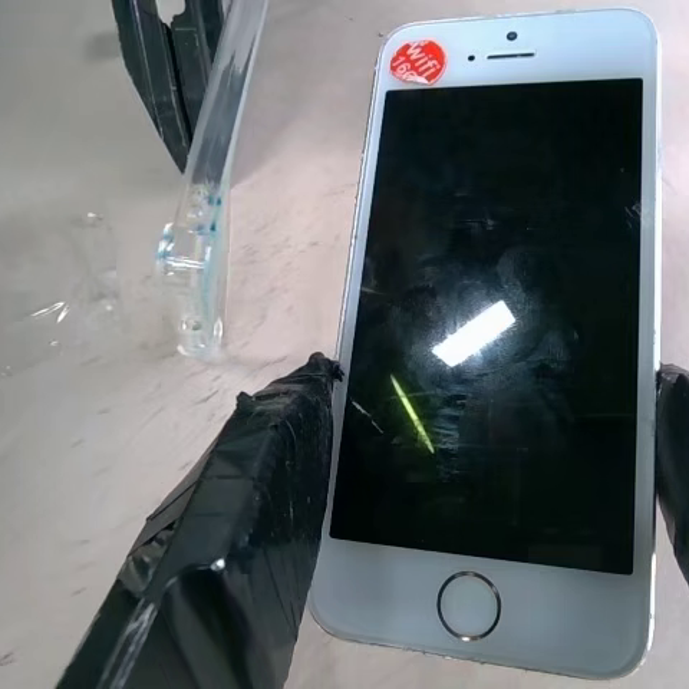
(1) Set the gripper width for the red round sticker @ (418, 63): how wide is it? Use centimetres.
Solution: 1.2 centimetres
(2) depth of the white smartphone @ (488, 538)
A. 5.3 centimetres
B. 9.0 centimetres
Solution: B
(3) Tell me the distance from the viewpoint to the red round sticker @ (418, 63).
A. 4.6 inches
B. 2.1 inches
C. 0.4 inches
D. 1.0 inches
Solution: A
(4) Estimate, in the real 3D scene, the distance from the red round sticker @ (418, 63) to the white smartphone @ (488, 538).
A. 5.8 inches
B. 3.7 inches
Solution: B
